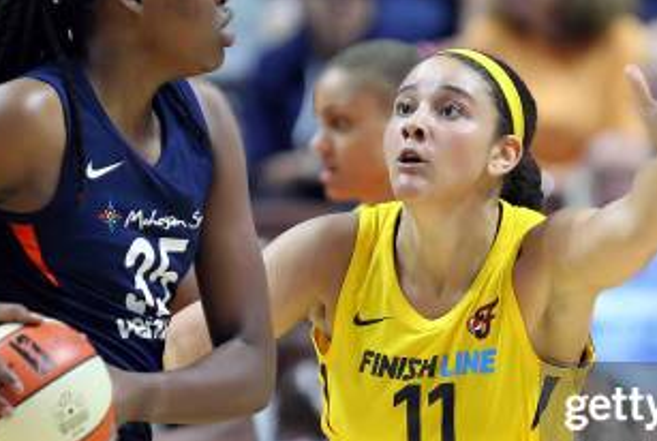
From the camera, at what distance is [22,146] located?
7.75 metres

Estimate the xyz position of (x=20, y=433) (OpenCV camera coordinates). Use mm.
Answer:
(-452, 313, 7362)

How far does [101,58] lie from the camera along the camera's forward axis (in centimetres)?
817

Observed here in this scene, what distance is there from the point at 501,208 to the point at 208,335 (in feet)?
2.90

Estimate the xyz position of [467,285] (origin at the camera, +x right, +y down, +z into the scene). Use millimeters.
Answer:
(261, 122, 9394)

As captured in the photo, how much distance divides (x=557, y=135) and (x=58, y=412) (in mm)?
9790

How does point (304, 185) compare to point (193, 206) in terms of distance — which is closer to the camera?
point (193, 206)

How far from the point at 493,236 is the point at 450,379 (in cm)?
35

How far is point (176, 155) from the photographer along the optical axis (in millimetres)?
8227

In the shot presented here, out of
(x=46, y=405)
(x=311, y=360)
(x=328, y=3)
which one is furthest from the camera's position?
(x=328, y=3)

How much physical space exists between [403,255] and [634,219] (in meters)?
0.88

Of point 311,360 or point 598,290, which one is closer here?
point 598,290

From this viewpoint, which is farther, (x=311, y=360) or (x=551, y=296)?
(x=311, y=360)

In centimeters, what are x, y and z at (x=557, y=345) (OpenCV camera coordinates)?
(43, 23, 935)

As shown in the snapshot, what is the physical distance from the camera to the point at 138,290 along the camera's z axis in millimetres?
8077

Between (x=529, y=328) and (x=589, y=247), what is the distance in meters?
0.34

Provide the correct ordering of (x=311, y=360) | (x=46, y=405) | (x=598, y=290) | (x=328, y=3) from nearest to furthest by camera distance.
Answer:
1. (x=46, y=405)
2. (x=598, y=290)
3. (x=311, y=360)
4. (x=328, y=3)

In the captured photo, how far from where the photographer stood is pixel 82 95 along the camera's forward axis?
801cm

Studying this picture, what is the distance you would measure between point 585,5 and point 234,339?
8.90m

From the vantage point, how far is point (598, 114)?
1723 centimetres

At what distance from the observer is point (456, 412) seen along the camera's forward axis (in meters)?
9.24

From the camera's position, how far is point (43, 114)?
7.82 meters

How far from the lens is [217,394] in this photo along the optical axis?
8.03m
